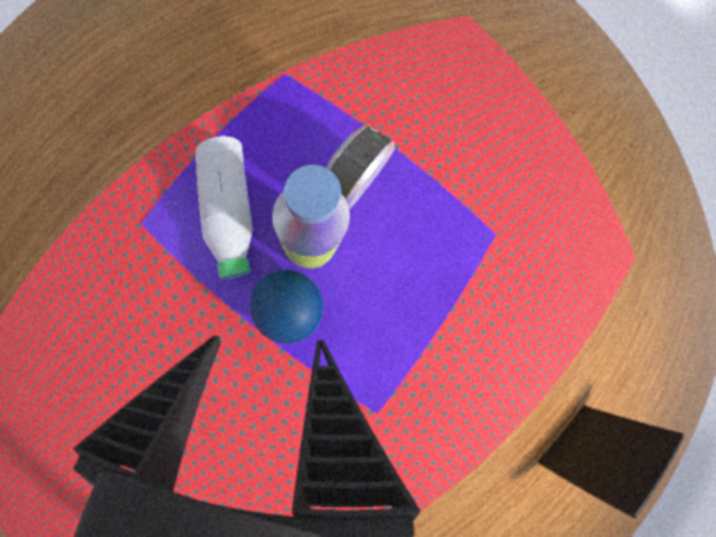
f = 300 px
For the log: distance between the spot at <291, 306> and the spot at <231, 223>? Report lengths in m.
0.09 meters.

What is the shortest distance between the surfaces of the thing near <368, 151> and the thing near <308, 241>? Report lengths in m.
0.01 meters.

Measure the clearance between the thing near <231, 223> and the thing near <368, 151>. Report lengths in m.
0.07 meters.

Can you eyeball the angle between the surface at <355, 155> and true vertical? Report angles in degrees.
76 degrees.

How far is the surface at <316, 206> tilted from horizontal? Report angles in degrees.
0 degrees.

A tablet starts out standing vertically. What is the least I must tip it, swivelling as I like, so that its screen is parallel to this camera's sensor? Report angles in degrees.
79 degrees.

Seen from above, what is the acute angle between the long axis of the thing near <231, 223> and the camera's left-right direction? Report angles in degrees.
77 degrees.

